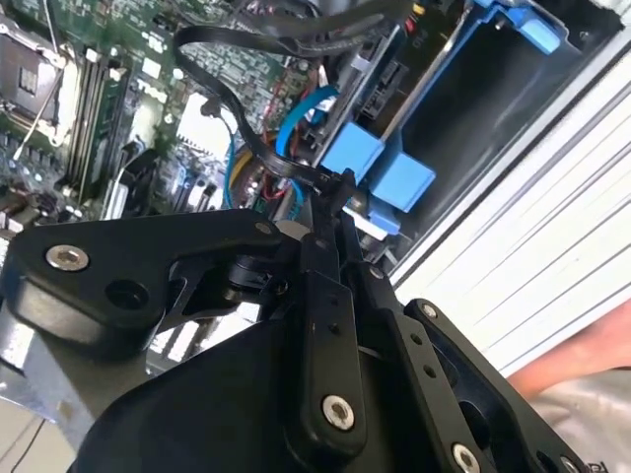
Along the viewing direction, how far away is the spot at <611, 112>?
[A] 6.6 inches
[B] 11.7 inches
B
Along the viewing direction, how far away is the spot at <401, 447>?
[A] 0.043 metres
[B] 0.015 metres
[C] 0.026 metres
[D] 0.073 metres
D
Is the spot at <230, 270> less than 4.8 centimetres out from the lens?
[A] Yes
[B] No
B
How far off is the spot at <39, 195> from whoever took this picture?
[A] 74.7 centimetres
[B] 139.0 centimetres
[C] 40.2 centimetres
C
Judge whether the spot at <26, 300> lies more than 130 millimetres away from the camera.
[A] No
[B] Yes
A
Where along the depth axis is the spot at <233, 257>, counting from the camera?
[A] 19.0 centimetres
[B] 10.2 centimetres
B
